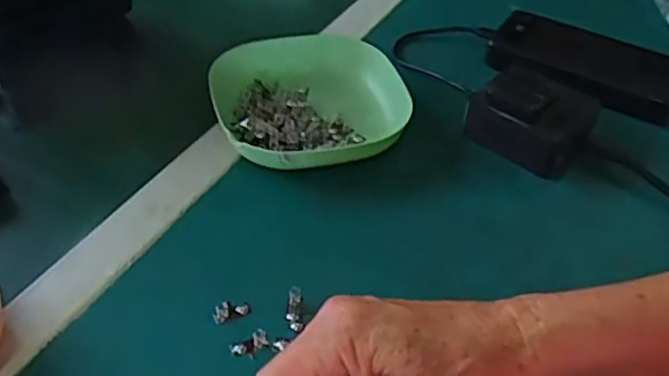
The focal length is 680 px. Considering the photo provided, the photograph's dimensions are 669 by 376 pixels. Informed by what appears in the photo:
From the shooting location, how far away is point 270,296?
15.64 inches

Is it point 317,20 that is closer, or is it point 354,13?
point 354,13

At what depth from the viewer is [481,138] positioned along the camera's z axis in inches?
19.71

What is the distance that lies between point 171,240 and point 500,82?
25.5cm

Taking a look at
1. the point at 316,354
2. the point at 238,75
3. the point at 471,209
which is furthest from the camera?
the point at 238,75

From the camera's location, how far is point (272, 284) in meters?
0.41

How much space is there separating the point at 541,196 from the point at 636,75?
6.23 inches

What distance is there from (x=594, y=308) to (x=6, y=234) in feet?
1.17

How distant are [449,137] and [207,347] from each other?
24.4 cm

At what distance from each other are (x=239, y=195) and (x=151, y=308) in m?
0.10

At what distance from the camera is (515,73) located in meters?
0.50

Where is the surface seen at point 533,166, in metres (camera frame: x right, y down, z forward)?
(0.143, -0.015, 0.485)

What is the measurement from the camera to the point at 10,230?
1.447 feet

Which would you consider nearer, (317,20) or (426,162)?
(426,162)

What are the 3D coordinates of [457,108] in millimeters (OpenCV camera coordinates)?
(93, -60, 511)

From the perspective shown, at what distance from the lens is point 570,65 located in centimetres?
55.3

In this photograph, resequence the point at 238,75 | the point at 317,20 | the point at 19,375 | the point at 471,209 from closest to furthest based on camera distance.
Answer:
the point at 19,375 → the point at 471,209 → the point at 238,75 → the point at 317,20

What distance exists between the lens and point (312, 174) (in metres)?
0.47

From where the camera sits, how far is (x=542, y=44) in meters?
0.57

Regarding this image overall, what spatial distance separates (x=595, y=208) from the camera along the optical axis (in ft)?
1.57

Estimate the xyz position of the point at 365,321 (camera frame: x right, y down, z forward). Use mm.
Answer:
(12, 52, 264)

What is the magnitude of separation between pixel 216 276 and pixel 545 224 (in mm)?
223

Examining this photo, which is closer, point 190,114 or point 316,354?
point 316,354
